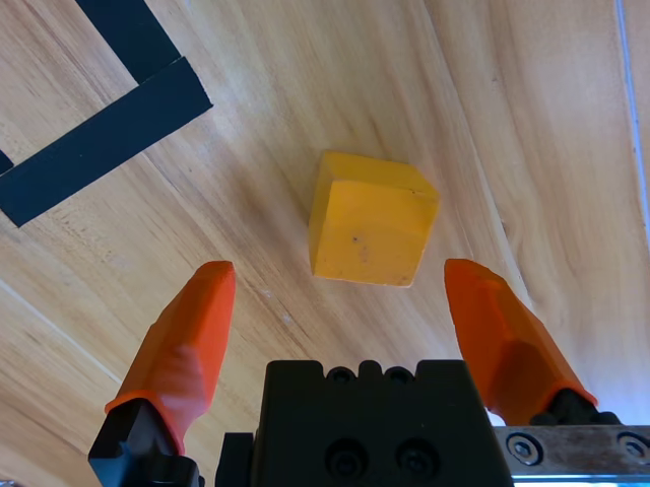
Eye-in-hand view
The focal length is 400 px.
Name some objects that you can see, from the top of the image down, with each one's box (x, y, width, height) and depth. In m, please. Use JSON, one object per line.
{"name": "black tape strip", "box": [76, 0, 105, 83], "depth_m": 0.140}
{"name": "black tape strip", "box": [0, 58, 212, 168], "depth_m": 0.153}
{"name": "black tape strip", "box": [0, 150, 13, 25], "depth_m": 0.158}
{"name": "yellow cube", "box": [309, 151, 131, 135], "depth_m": 0.143}

